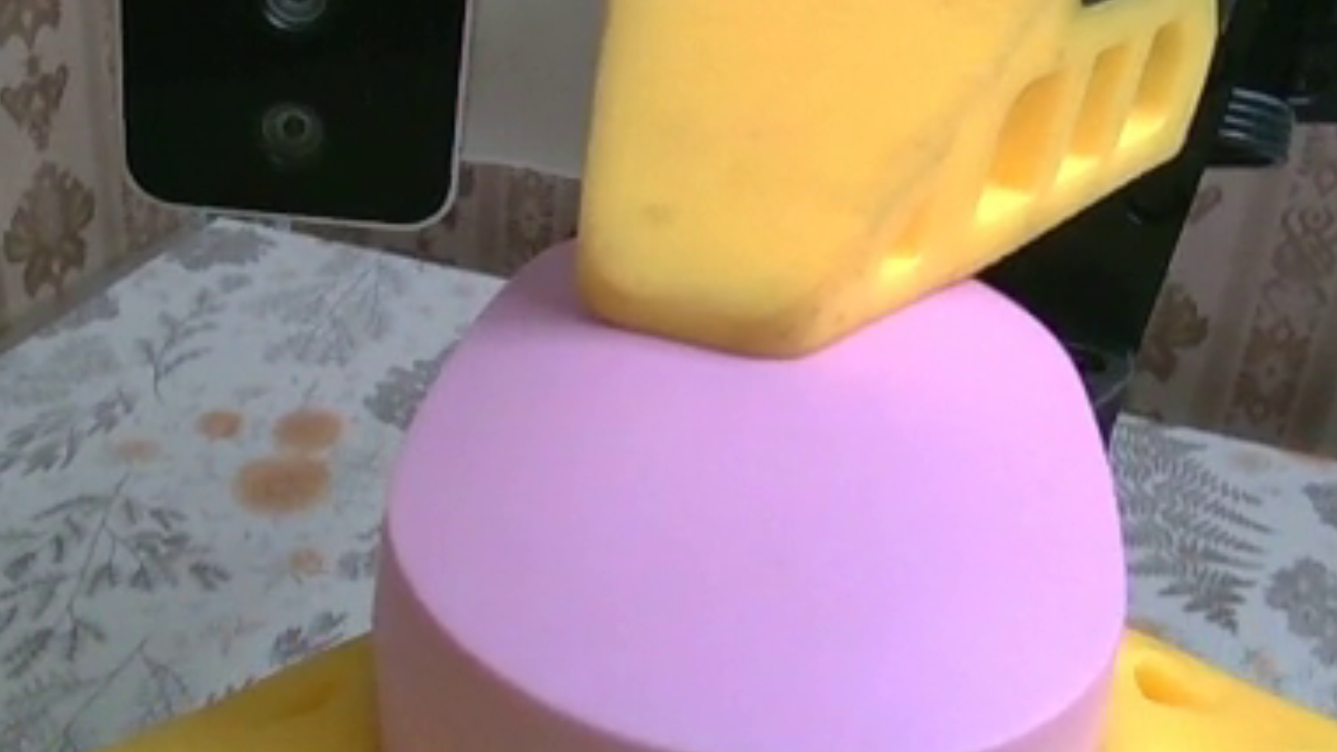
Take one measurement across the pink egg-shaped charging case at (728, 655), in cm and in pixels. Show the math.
Physical span ≈ 3.4 cm
Opposite edges: (377, 623), (1102, 691)
Span in the image = √((1102 − 377)² + (691 − 623)²) = 728 px
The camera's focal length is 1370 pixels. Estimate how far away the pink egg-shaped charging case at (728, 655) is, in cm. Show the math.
Distance from the camera = focal length × physical span ÷ span in the image = 1370 × 3.4 ÷ 728 = 6.4 cm
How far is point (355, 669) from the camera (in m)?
0.082
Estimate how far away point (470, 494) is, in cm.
6.8
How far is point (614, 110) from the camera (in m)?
0.086
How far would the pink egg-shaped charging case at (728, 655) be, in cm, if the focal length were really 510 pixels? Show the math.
Distance from the camera = focal length × physical span ÷ span in the image = 510 × 3.4 ÷ 728 = 2.4 cm
